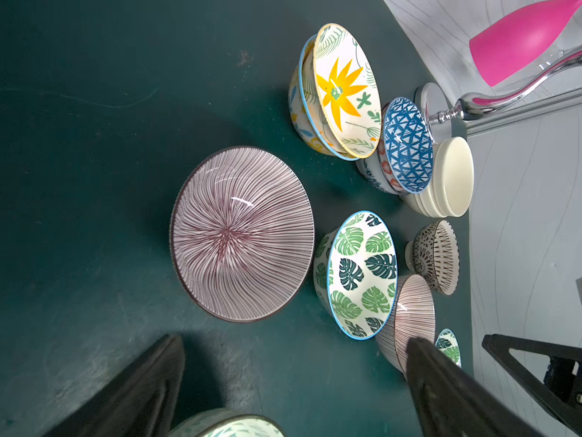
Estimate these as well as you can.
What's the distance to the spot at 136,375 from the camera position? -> The spot at 136,375 sits about 7.4 cm away.
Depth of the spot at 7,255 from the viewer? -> 13.5 cm.
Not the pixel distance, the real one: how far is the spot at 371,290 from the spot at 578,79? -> Close to 75.0 cm.
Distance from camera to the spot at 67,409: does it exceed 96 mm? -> Yes.
